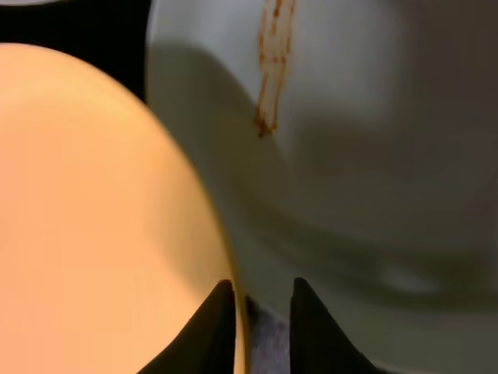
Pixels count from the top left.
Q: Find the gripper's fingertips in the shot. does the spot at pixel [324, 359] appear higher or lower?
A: Lower
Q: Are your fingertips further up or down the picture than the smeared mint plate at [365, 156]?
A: Down
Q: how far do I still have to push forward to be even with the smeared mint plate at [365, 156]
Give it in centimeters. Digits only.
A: 3.8
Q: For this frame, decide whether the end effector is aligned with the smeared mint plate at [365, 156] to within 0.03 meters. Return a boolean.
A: False
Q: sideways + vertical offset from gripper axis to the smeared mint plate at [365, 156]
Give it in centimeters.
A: right: 3.7; up: 3.2
